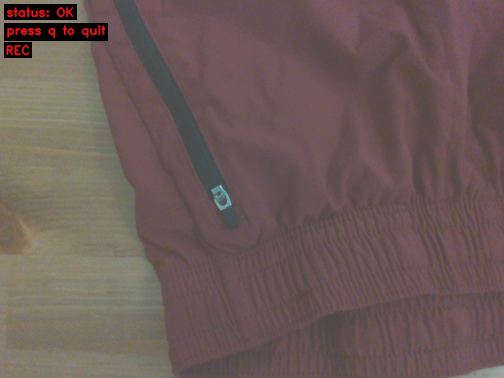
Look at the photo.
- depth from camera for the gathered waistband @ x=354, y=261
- roughly 223 mm
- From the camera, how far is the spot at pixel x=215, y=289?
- roughly 225 mm
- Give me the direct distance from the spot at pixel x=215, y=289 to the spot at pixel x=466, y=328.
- roughly 121 mm
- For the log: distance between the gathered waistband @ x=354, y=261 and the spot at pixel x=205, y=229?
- roughly 72 mm
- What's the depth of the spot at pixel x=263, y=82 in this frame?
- roughly 249 mm
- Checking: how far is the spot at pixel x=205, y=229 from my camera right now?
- roughly 227 mm
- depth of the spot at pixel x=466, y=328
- roughly 229 mm
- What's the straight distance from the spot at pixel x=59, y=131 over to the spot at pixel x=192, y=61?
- roughly 79 mm
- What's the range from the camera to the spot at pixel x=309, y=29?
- roughly 250 mm
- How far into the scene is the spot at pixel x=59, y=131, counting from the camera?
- roughly 252 mm
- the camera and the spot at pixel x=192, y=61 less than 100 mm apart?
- no
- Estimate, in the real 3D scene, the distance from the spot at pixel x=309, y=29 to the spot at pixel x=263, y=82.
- roughly 37 mm
